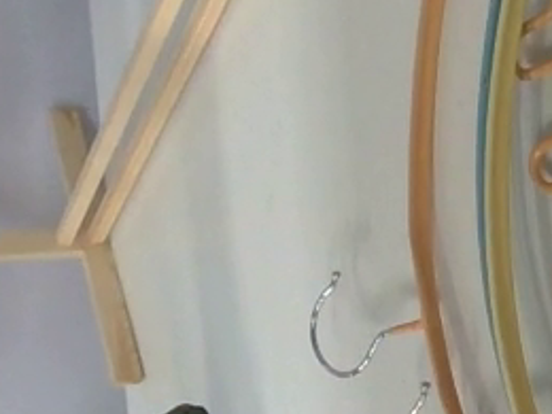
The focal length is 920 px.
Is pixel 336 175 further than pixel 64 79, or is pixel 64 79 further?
pixel 64 79

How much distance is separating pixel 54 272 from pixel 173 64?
12.80 inches

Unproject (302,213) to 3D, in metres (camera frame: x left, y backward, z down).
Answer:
(-0.017, -0.546, 0.005)

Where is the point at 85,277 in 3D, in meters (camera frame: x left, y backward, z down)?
(0.159, -0.824, 0.063)

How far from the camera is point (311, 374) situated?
21.58 inches

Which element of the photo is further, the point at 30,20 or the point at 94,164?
the point at 30,20

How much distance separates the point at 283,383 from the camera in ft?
1.907

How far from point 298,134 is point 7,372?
46.2 cm

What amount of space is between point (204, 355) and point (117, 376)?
0.133 metres

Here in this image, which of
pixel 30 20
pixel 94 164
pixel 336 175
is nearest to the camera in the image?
pixel 336 175

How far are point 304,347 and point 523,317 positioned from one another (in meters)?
0.196

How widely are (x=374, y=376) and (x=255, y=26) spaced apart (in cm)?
22.9

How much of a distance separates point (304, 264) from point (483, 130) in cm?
19.8

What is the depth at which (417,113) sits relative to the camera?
1.423 feet

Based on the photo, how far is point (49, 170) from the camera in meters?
0.905

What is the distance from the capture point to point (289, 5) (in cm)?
54.5

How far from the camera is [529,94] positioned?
0.371 metres

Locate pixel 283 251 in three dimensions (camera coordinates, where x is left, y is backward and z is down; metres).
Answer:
(-0.006, -0.571, 0.028)

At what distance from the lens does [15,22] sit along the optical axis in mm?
900

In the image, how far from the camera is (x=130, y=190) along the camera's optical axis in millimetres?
770

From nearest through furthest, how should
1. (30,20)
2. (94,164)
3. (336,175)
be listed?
(336,175) → (94,164) → (30,20)

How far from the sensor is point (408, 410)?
458 millimetres
